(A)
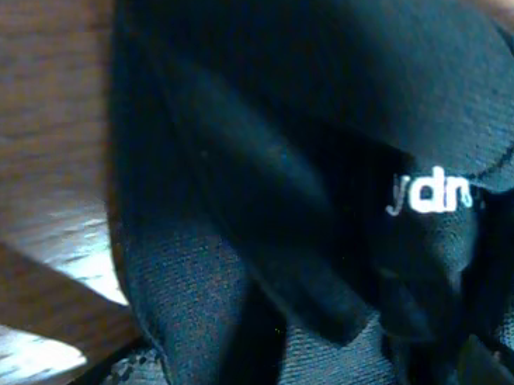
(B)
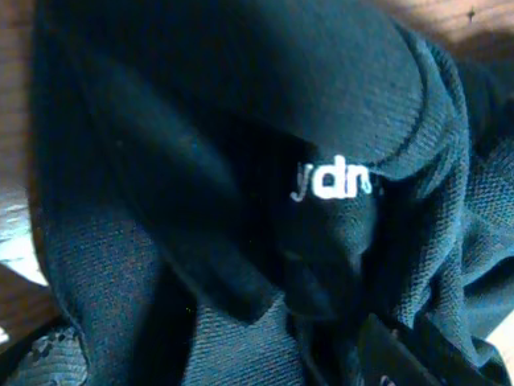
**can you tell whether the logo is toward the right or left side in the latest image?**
Right

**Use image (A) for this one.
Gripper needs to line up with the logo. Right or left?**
Right

